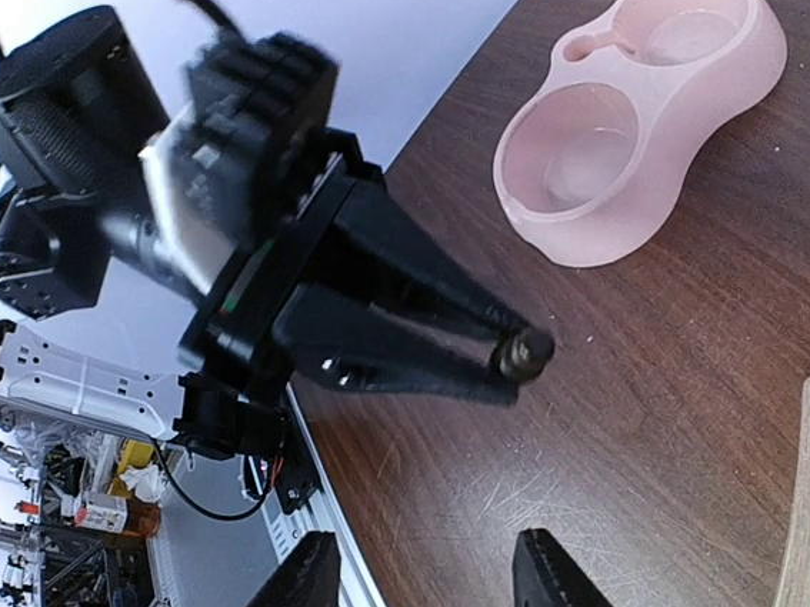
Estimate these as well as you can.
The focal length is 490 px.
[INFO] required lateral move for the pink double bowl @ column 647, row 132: right
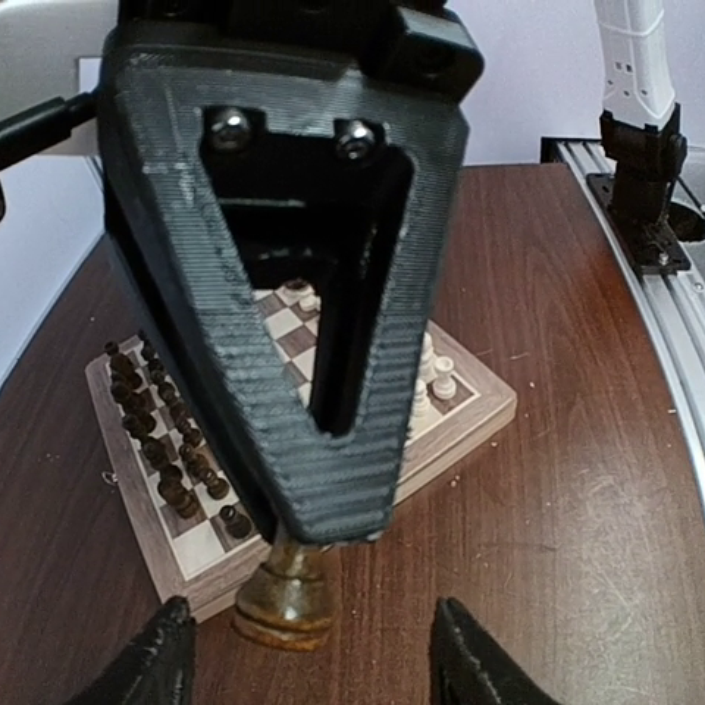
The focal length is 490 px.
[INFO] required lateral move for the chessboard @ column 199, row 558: left
